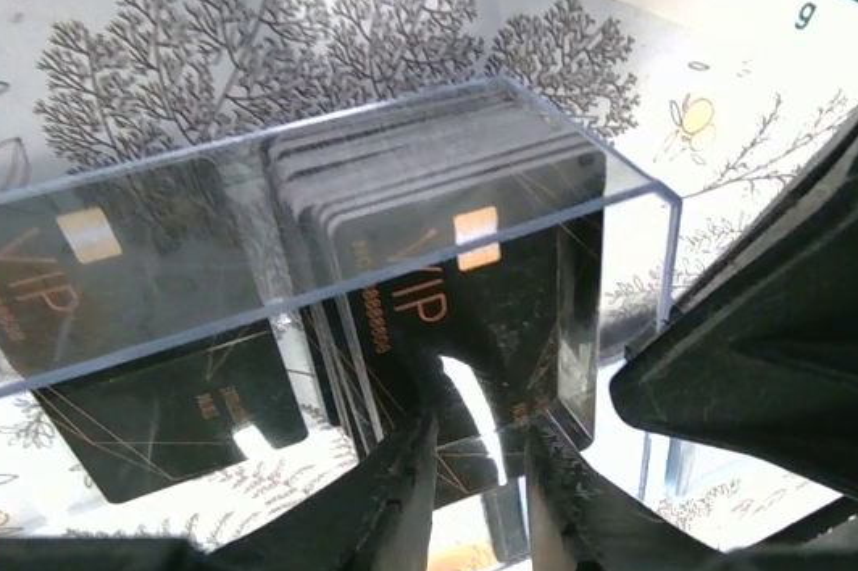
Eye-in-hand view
tcp to the dark card located at 163,420 along the approach axis, how far
Approximately 0.5 in.
How far should you strafe to line up with the dark card located at 163,420?
Roughly 3.1 in to the left for the dark card located at 163,420.
